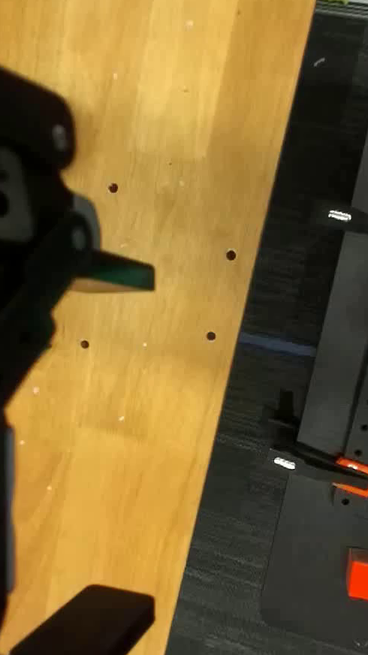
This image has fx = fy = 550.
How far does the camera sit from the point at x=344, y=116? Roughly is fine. It's roughly 1.20 m from the lens.
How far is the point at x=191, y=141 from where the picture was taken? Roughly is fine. Its depth is about 0.54 m.
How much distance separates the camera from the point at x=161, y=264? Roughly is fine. 0.56 m from the camera.
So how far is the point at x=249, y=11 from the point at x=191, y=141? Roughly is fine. I'd say 0.12 m.
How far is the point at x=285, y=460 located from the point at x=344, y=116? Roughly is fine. Roughly 0.92 m in a straight line.
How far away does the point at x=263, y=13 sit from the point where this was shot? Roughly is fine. I'd estimate 0.52 m.
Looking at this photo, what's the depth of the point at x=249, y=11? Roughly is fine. The camera is 0.52 m from the point at x=249, y=11.
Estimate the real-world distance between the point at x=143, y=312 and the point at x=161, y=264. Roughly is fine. They're about 0.05 m apart.
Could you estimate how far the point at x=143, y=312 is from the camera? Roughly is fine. Somewhere near 0.56 m.
